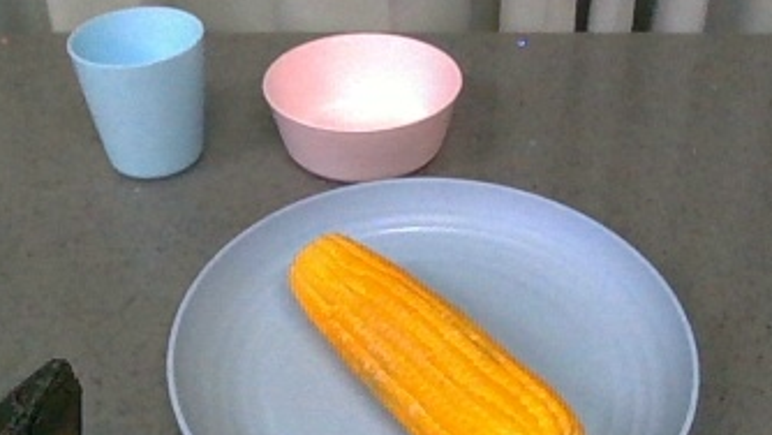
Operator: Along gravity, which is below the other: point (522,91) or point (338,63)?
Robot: Point (522,91).
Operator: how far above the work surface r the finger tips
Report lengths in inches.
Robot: Approximately 9.1 inches.
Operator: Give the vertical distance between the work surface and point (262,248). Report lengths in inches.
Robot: Approximately 1.0 inches.
